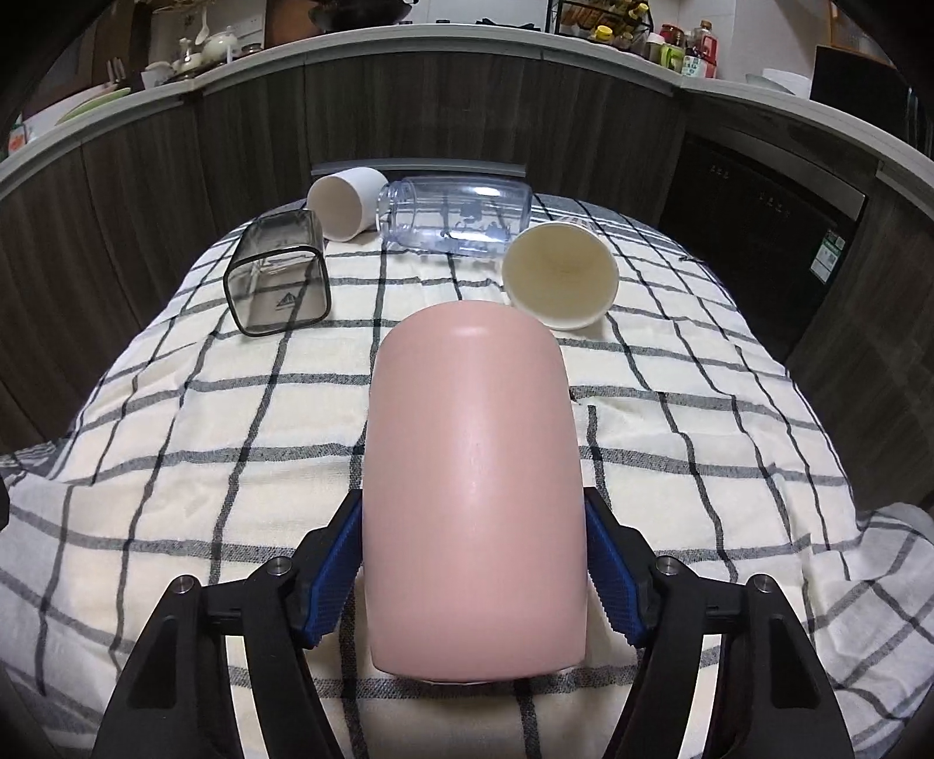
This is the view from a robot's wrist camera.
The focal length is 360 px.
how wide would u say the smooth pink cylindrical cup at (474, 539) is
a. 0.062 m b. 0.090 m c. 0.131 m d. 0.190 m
a
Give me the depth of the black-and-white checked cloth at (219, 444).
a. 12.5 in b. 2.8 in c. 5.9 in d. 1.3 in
c
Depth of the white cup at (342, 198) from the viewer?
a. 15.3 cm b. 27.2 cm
b
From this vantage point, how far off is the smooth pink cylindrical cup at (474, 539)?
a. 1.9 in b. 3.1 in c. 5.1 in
b
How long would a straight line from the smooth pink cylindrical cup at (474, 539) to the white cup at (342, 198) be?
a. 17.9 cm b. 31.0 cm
b
